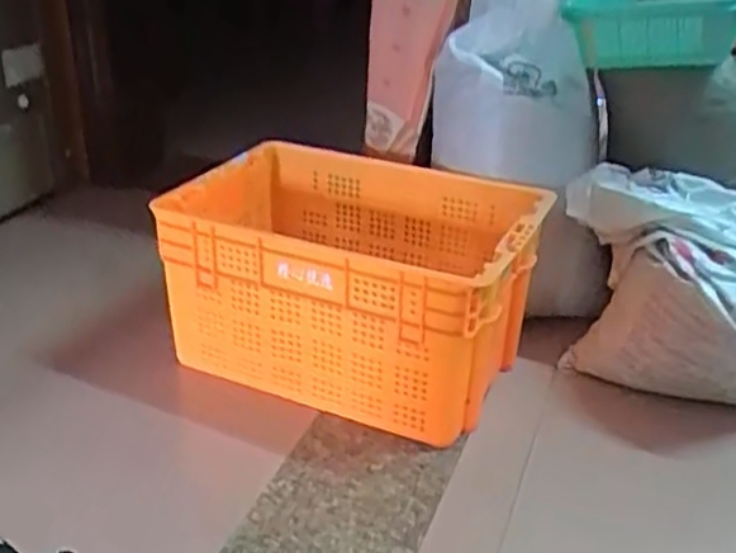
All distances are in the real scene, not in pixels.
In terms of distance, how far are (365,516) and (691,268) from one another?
0.670 metres

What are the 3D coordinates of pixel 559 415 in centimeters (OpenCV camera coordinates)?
(35.7, 25.9, 156.2)

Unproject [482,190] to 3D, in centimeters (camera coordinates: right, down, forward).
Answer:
(20.5, -15.4, 150.2)

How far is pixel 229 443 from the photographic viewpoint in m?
1.408

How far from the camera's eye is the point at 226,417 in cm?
144.2

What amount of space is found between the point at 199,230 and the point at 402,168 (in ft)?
1.314

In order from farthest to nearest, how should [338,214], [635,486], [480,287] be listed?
[338,214]
[635,486]
[480,287]

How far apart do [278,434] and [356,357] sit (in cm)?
21.3

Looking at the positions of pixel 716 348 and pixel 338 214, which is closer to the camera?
pixel 716 348

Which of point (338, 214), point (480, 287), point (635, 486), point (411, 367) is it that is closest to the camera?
point (480, 287)

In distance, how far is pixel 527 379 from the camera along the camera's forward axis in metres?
1.608

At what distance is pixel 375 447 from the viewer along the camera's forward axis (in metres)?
1.356

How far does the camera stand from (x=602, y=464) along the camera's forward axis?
1.520 m

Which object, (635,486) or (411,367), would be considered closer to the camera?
(411,367)

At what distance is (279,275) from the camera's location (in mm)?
1315

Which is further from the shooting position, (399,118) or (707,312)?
(399,118)

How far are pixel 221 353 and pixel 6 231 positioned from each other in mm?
718

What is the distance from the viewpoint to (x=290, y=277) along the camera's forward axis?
4.285 ft

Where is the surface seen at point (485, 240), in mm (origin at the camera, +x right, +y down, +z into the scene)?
(222, -68, 1572)

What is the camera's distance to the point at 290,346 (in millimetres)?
1387

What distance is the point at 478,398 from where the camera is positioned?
4.522ft

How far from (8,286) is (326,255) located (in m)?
0.907

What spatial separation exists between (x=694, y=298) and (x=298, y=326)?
64.6 cm
